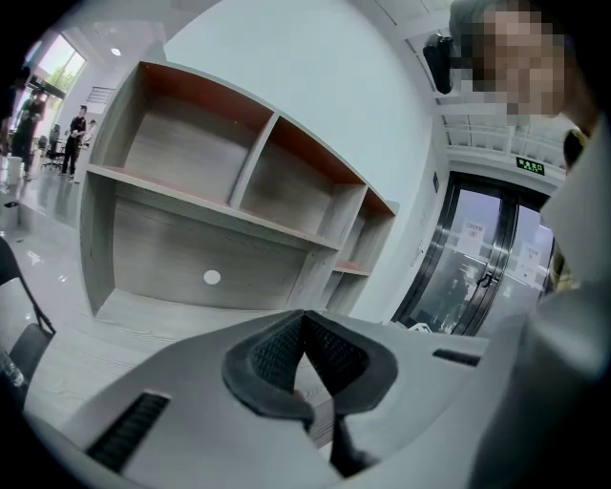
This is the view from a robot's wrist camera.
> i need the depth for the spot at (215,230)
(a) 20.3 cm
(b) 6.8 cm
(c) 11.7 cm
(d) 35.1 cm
(d) 35.1 cm
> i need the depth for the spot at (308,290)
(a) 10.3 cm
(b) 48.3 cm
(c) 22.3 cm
(b) 48.3 cm
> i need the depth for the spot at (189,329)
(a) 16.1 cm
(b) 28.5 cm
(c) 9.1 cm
(b) 28.5 cm
